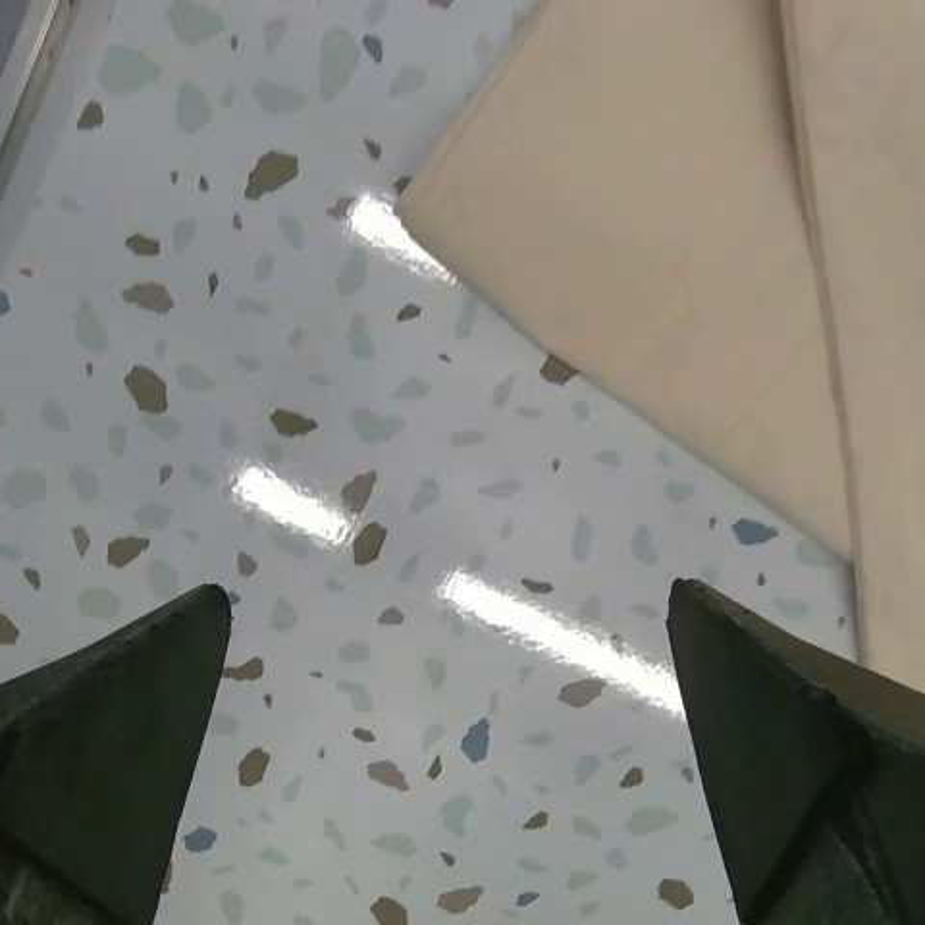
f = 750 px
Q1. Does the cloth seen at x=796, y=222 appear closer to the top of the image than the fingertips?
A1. Yes.

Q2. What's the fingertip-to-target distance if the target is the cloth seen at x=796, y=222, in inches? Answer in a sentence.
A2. The cloth seen at x=796, y=222 sits 9.4 in from the gripper's fingertips.

